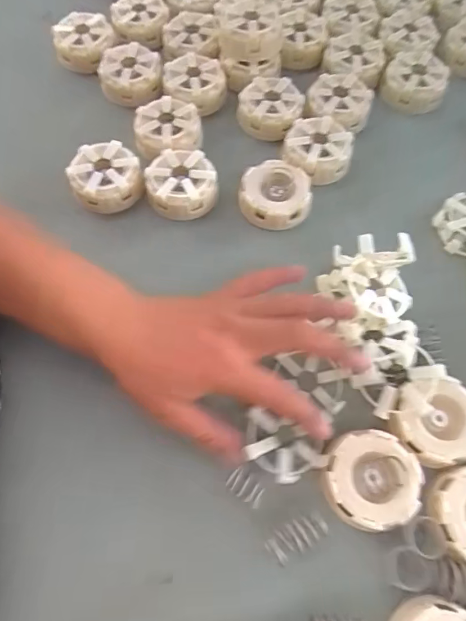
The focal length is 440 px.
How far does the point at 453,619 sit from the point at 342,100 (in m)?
0.405

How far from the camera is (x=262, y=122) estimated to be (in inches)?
16.21

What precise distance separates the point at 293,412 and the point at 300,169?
0.710ft

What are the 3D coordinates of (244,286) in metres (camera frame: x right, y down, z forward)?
(0.008, -0.018, 0.318)

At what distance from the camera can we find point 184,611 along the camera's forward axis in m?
0.279

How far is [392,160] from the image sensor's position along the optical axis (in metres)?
0.407

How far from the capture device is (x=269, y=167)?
1.273ft

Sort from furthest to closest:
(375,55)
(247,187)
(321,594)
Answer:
(375,55) > (247,187) > (321,594)

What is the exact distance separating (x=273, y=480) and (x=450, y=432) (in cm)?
12.8

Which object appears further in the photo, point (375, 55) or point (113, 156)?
point (375, 55)

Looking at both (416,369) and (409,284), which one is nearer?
(416,369)

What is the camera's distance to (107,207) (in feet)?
1.259

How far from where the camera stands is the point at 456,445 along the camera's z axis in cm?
29.6

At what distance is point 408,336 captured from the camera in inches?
12.31

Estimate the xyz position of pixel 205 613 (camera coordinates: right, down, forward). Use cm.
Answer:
(-1.8, 19.2, 27.8)

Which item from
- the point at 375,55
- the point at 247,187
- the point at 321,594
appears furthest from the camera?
the point at 375,55

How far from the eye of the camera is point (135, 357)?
29.2 cm

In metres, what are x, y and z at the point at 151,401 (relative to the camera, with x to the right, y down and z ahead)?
(-0.054, 0.061, 0.293)

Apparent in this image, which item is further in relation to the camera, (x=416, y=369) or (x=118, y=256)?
(x=118, y=256)

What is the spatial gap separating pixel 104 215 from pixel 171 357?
6.83 inches

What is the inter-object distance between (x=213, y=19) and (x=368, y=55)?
0.163m

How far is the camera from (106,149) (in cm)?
38.5

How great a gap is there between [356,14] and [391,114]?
0.118 m
